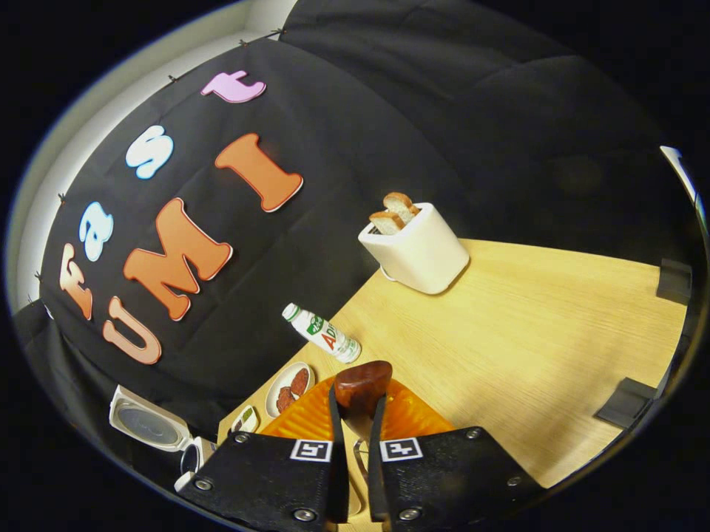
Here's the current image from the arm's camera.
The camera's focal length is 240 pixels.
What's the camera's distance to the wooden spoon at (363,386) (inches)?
roughly 4.1 in
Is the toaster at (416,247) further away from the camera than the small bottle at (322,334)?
no
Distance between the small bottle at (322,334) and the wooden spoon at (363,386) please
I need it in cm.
roughly 35.6 cm
